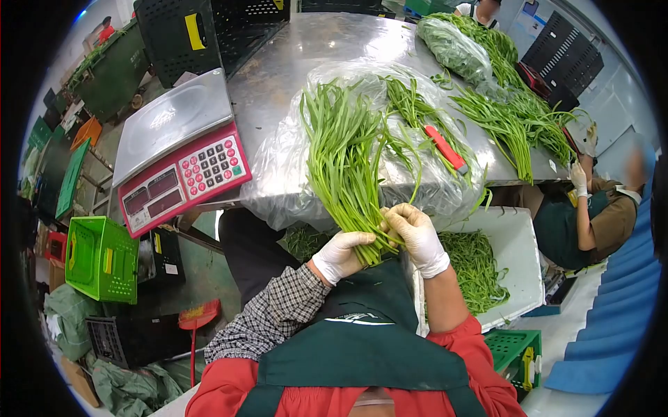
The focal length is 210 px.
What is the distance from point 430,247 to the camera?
282 millimetres

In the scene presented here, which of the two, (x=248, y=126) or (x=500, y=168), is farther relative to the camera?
(x=500, y=168)

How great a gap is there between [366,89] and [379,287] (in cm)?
46.0

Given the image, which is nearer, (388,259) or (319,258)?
(319,258)

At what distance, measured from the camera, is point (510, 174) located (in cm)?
48.1

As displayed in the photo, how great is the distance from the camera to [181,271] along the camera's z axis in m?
1.001

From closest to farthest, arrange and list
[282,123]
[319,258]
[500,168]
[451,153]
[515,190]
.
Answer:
[319,258]
[282,123]
[451,153]
[500,168]
[515,190]

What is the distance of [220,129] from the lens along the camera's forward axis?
1.014ft

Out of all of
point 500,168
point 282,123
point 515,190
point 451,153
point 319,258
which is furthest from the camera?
point 515,190

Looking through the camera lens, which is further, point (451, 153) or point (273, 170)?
point (451, 153)

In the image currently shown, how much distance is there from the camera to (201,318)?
86.2 centimetres

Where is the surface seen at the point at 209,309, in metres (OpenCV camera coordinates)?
(-0.724, 0.545, 0.910)

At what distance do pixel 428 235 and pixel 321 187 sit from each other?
177mm

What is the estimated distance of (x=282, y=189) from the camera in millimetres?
358

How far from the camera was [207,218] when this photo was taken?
3.789ft

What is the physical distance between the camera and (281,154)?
0.368m

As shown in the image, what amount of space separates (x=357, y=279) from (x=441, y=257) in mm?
228

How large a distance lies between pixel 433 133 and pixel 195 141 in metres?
0.507

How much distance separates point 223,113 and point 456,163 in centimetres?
48.6

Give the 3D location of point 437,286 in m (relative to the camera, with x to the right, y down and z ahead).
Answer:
(0.148, 0.119, 0.292)

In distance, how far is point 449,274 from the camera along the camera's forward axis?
0.282m

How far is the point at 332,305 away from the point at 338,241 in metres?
0.124

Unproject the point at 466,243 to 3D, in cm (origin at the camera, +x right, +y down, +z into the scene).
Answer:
(57.0, 15.4, 84.7)
